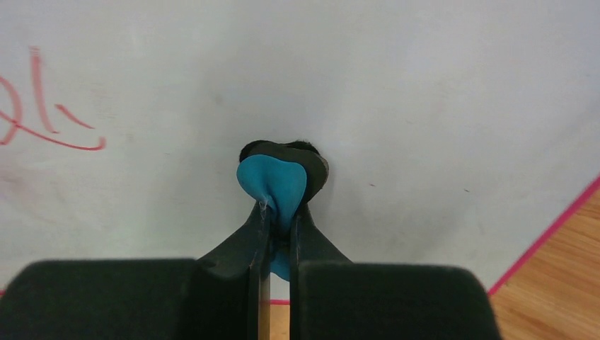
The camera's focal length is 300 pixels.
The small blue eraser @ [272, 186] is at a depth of 4.8 in.
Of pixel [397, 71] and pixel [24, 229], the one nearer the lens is pixel [397, 71].
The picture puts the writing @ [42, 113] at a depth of 4.8 in.
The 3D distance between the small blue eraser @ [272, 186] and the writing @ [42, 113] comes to 3.9 in.
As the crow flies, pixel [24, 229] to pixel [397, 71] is 8.3 in.
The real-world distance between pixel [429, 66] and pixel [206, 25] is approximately 3.0 in.
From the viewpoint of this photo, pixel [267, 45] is 4.1 in away.
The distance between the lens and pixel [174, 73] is 4.4 in.
